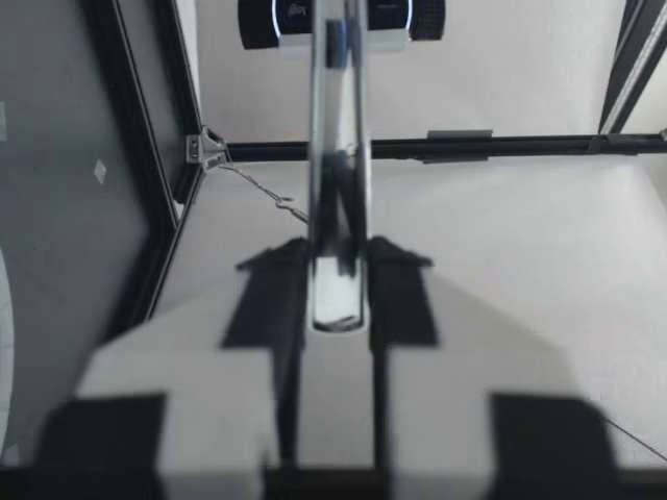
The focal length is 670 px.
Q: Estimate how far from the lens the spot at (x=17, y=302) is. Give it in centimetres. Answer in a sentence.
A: The spot at (x=17, y=302) is at a depth of 48.1 cm.
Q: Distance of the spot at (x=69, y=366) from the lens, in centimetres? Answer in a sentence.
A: In this image, the depth of the spot at (x=69, y=366) is roughly 56.4 cm.
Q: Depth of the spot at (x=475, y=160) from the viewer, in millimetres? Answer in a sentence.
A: Seen from the camera, the spot at (x=475, y=160) lies at a depth of 962 mm.
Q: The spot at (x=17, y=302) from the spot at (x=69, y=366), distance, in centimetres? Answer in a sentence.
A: From the spot at (x=17, y=302) to the spot at (x=69, y=366) it is 10.2 cm.
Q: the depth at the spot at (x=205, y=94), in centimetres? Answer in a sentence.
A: The range from the camera to the spot at (x=205, y=94) is 99.3 cm.
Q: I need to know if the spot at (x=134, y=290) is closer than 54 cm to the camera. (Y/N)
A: N
